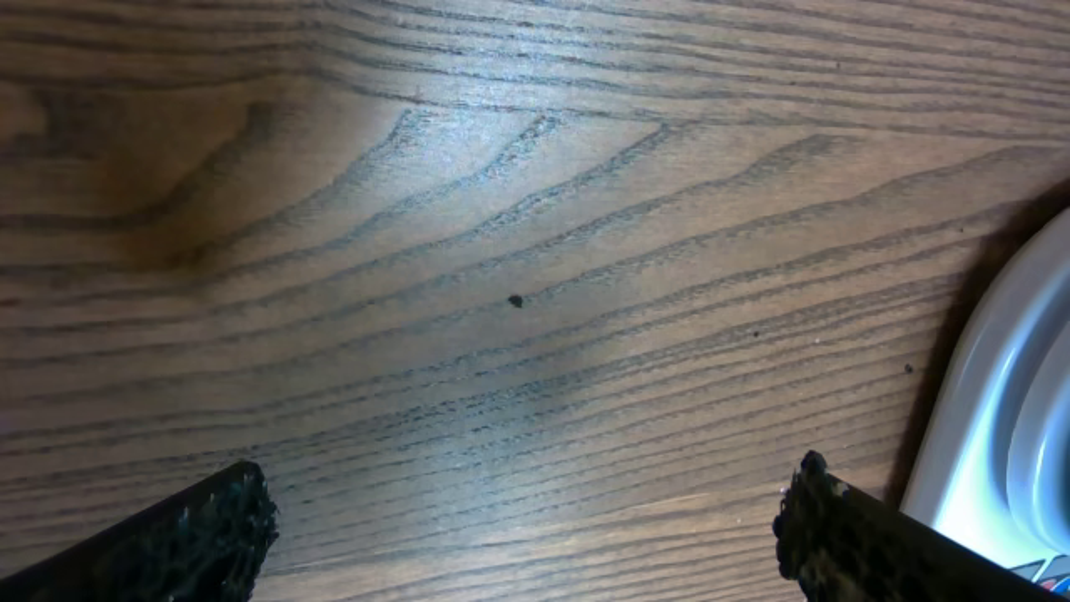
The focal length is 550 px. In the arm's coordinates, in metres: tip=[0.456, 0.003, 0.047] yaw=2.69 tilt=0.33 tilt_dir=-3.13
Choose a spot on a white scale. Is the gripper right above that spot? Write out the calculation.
White scale: at (990, 479)
Spot straight below the gripper: (474, 368)
Error right in the picture ≈ 0.189 m
Error up in the picture ≈ -0.062 m
Picture right, in the arm's axes = (cos(yaw), sin(yaw)) = (cos(2.69), sin(2.69)) = (-0.900, 0.436)
Picture up, in the arm's axes = (-sin(yaw), cos(yaw)) = (-0.436, -0.900)
Move = error right × picture right + error up × picture up = 0.189 × (-0.900, 0.436) + (-0.062) × (-0.436, -0.900) = (-0.143, 0.138) m
New position = tip + move = (0.456, 0.003) + (-0.143, 0.138) = (0.313, 0.141) m
Distance to move = √((-0.143)² + 0.138²) = 0.199 m
Lined up (within 0.02 m)? 0.199 ≥ 0.02, so no
